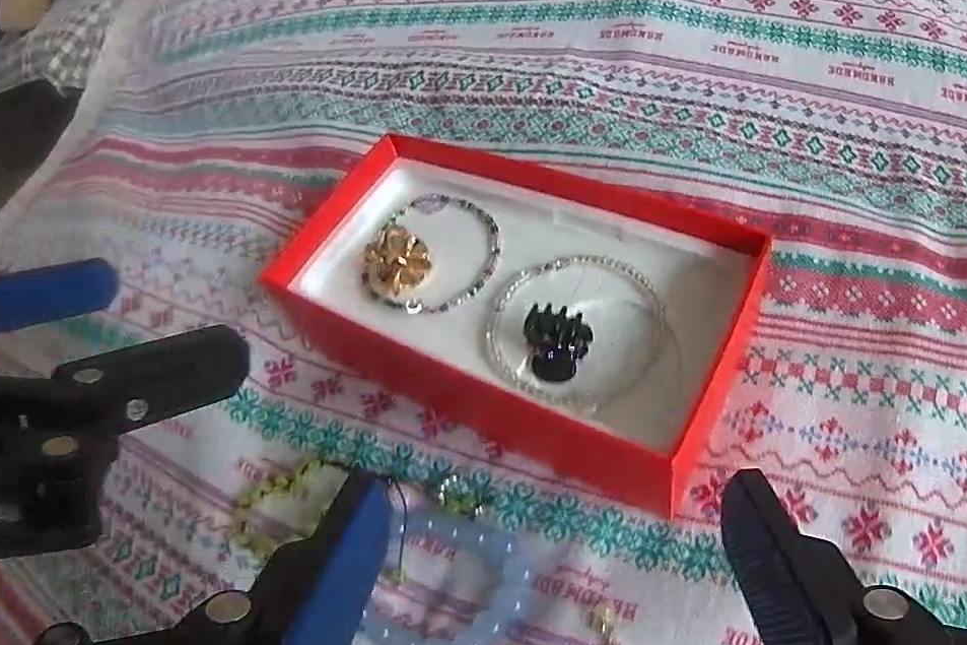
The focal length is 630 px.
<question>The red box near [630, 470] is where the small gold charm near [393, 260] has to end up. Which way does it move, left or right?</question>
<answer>right</answer>
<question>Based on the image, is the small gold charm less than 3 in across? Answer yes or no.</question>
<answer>yes</answer>
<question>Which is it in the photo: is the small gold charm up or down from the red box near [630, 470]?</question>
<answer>up</answer>
